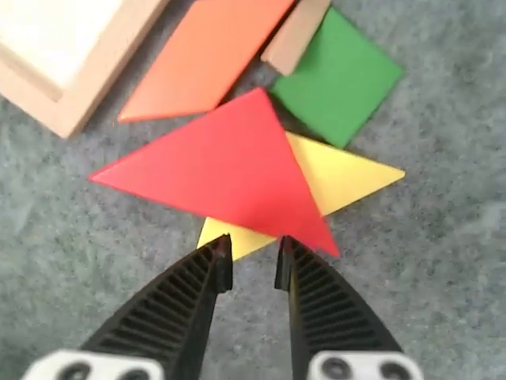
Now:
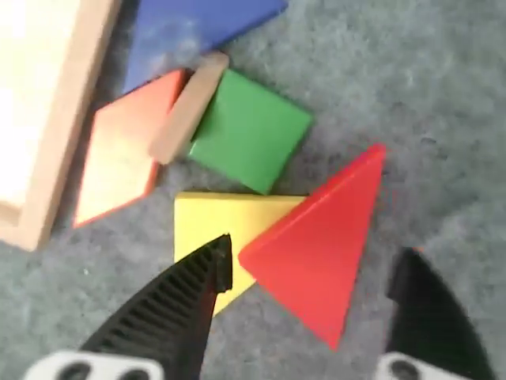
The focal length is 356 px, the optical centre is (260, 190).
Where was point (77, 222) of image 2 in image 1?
[120, 119]
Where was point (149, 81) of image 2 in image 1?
out of view
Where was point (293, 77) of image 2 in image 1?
[383, 29]
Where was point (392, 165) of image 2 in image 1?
[448, 142]
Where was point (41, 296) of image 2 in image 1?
[47, 199]
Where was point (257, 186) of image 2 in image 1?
[322, 128]
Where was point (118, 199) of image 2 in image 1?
[177, 103]
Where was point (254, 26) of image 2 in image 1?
out of view
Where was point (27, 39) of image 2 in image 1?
out of view
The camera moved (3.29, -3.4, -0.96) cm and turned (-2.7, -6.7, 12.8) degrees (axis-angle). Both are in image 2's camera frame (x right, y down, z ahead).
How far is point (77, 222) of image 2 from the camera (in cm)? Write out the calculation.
Match in image 1: (120, 119)
Lens distortion: small
Corrected for the turn = (120, 119) rotated by (2.7, 6.7, -12.8) degrees = (151, 132)
Disparity in y = 132 - 222 = -90 px
Pixels from centre = 132 - 190 = -58 px
Depth = (focal length · move down - pixels from centre · move ahead) / disparity = (356 · (-3.4) - (-58) · (-0.96)) / (-90) = (-1210.4 - 55.68) / (-90) = -1266.08 / (-90) = 14.1 cm
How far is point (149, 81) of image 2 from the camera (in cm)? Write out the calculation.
Match in image 1: out of view, so can't triangulate
Estimated depth ≈ 12.6 cm
